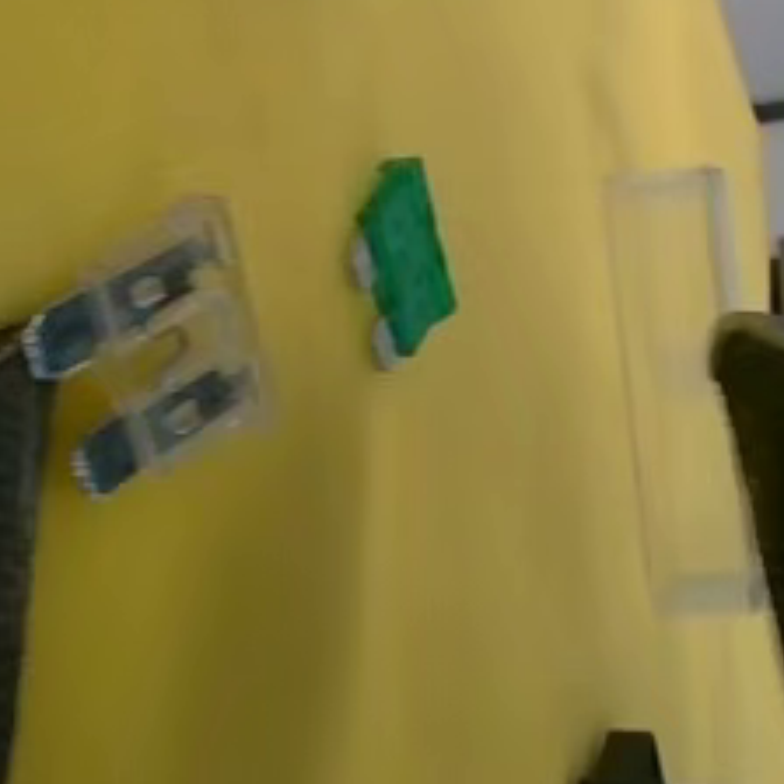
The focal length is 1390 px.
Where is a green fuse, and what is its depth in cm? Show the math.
Location: (404, 274)
Edge pixels: (378, 177), (419, 347)
Size in pixels = sqrt((419 - 378)**2 + (347 - 177)**2) = 175 px
True size ~ 1.9 cm
Distance from the camera = focal length * true size / size in pixels = 1390 * 1.9 / 175 = 15.1 cm
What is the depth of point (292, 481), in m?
0.119
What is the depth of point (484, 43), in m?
0.204
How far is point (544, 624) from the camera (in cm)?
19.4
